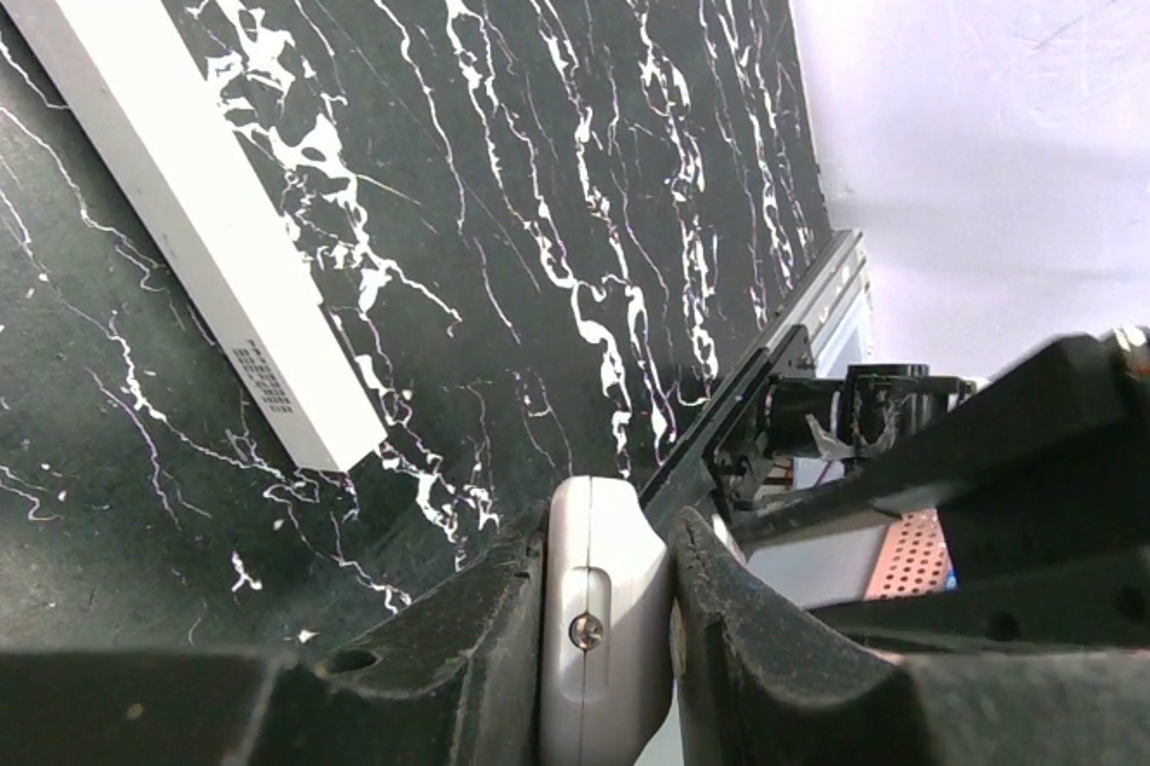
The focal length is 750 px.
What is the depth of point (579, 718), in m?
0.11
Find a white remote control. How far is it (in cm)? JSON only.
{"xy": [607, 564], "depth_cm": 11.3}
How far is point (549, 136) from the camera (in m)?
0.37
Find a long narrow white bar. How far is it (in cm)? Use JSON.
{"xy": [113, 52], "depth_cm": 18.6}
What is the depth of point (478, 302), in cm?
33.5
